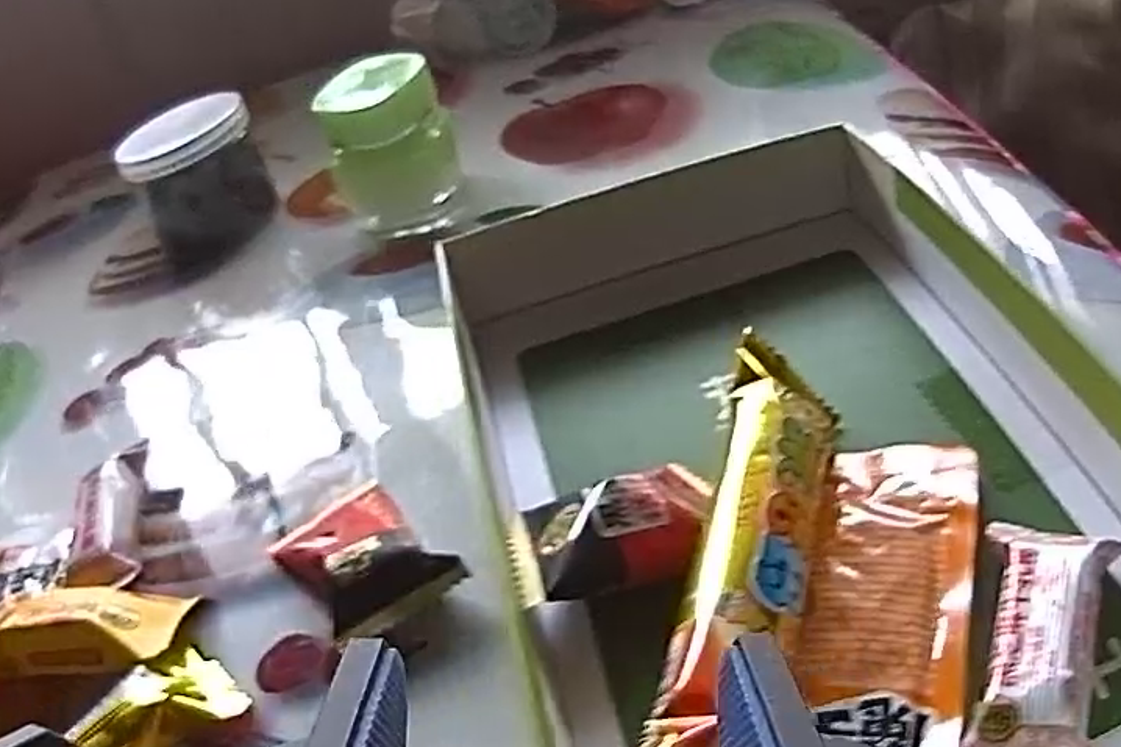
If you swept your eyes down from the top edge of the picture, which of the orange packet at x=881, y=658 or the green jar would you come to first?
The green jar.
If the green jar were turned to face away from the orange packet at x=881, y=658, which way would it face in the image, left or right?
Left.
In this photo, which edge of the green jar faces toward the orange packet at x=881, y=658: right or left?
Right.
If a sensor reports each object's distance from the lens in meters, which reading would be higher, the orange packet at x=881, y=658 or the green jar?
The green jar.
